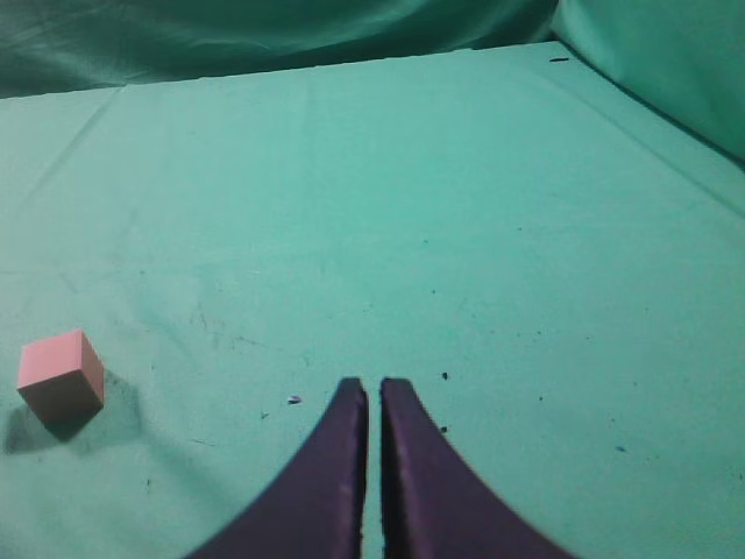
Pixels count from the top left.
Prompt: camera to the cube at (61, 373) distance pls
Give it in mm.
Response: 281 millimeters

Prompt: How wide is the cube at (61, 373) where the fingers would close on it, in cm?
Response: 4 centimeters

